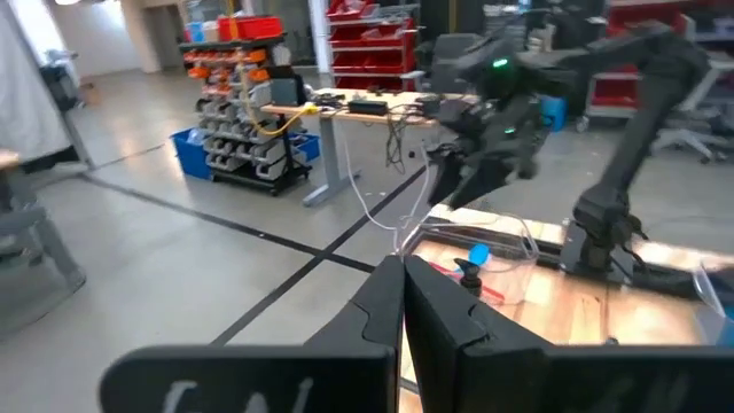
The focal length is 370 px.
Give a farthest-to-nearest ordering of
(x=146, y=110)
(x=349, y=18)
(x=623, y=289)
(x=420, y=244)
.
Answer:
(x=146, y=110)
(x=349, y=18)
(x=420, y=244)
(x=623, y=289)

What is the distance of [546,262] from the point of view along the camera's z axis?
0.78 meters

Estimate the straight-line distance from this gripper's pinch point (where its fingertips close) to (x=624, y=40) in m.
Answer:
0.62

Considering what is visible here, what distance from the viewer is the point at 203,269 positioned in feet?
7.63

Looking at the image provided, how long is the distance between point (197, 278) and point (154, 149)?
304.7cm

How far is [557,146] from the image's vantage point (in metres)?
3.65

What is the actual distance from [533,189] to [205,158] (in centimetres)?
290.1

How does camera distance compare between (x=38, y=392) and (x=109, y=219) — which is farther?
(x=109, y=219)

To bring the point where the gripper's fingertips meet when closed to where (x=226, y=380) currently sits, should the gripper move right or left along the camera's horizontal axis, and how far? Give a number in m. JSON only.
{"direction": "left", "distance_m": 0.024}

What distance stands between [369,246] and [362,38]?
352.6 centimetres

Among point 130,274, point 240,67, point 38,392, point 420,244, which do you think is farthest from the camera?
point 240,67

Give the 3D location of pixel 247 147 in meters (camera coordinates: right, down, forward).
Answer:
(-1.039, -0.527, 3.137)

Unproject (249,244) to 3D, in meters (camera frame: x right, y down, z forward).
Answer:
(-0.822, 0.240, 2.530)

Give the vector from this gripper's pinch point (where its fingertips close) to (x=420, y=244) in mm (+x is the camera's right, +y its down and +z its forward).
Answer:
(109, 64, 771)

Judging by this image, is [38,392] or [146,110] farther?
[146,110]

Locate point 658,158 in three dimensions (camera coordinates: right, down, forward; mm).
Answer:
(2559, -450, 3254)

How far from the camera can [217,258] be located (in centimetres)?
241.7

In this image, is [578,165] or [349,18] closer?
[578,165]

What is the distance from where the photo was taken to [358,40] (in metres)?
4.95

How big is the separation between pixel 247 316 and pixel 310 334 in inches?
14.94

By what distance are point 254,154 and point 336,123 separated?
728 mm

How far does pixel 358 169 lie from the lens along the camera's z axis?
11.746 feet

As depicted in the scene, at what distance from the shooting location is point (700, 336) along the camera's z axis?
1.924 ft

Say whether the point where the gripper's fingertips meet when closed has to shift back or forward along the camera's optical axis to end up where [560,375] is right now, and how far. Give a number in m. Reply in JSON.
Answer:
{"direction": "back", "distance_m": 0.075}

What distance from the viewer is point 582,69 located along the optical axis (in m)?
0.51

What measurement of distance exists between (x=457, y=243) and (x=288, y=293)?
142.3 centimetres

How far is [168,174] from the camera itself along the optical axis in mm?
3783
